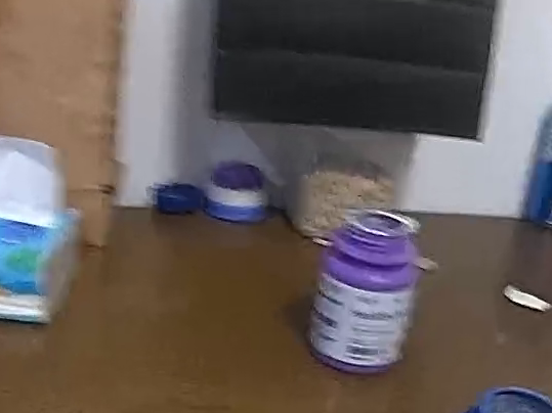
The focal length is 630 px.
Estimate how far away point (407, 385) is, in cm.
41.7
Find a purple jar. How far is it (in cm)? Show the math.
Location: (368, 276)
Endpoints: (320, 280), (413, 302)
Span in pixels = sqrt((413 - 320)^2 + (302 - 280)^2) = 96 px
Real span: about 6.2 cm
Distance from the camera = focal length * real span / span in pixels = 630 * 6.2 / 96 = 40.7 cm
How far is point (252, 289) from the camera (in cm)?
51.6
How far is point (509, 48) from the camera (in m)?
0.660
